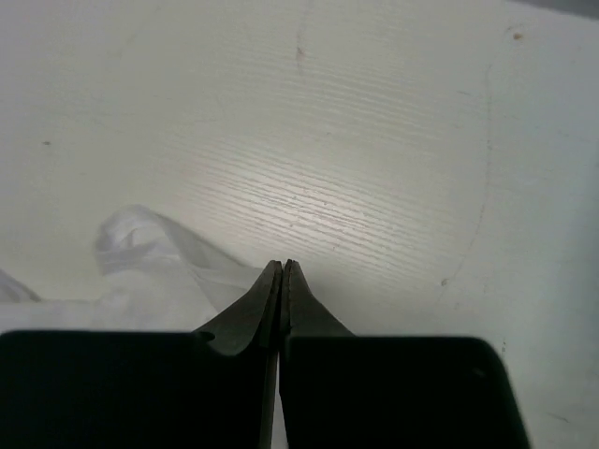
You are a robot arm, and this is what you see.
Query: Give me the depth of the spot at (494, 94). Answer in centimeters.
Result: Somewhere near 21.9 centimeters.
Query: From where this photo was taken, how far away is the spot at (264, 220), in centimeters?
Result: The camera is 22.2 centimeters from the spot at (264, 220).
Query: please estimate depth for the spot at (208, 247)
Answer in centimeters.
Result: 22.3 centimeters or so.
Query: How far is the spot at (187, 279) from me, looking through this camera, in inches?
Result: The depth is 8.7 inches.
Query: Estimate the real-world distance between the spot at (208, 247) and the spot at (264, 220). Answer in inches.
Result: Around 1.5 inches, point to point.
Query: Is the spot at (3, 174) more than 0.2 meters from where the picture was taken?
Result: yes
